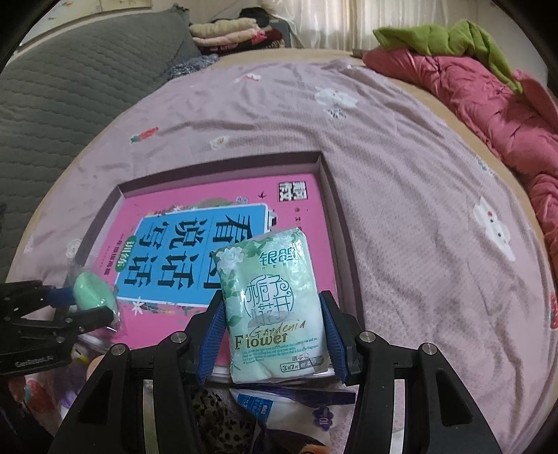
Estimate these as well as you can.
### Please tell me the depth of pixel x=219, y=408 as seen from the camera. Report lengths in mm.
104

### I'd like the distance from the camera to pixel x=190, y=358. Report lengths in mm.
65

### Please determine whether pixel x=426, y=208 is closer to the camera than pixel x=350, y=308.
No

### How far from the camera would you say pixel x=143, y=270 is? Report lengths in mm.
191

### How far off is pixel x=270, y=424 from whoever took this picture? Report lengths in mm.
84

